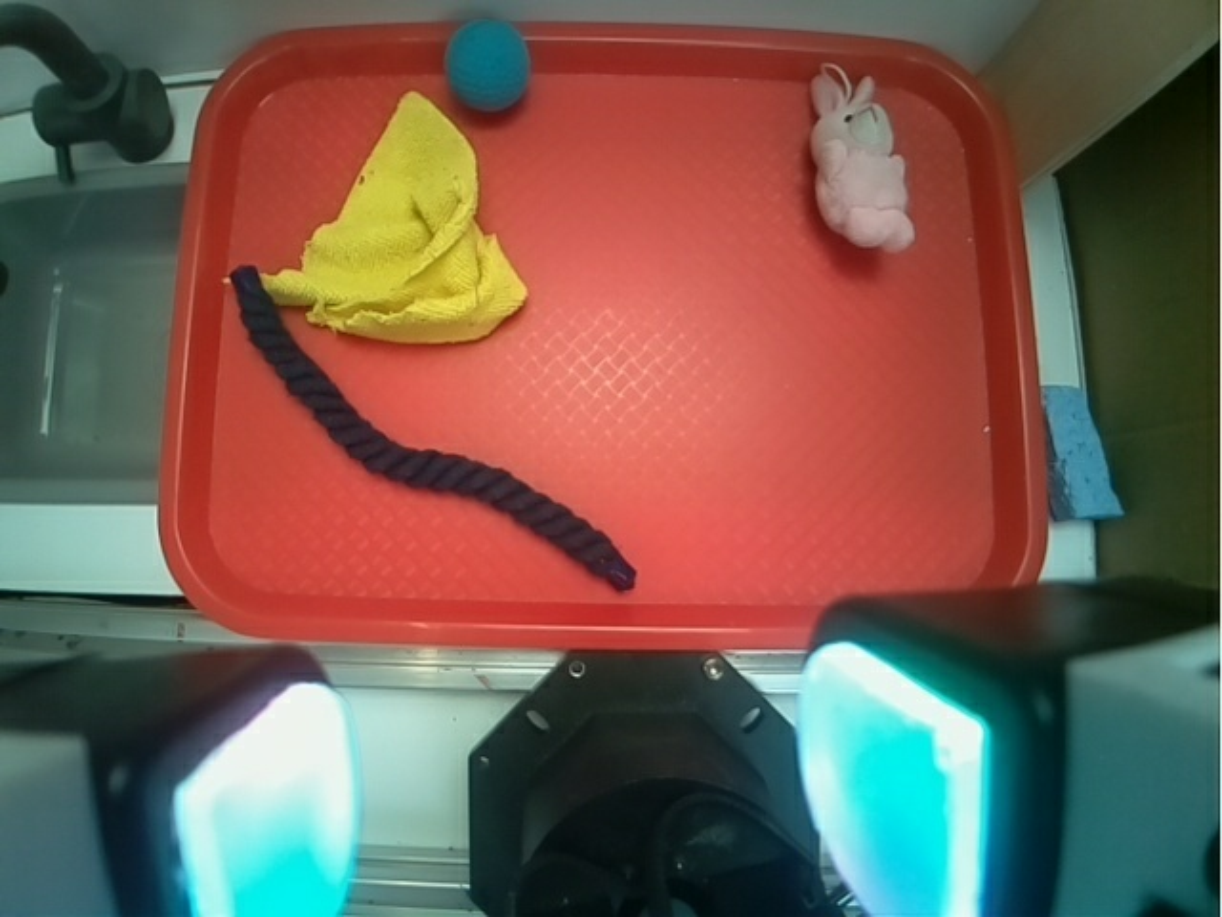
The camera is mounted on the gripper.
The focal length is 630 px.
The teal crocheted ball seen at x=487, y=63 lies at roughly 27.8 centimetres from the camera.
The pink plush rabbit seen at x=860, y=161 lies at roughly 27.4 centimetres from the camera.
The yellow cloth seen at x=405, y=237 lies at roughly 28.2 centimetres from the camera.
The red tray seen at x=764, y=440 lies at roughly 29.1 centimetres from the camera.
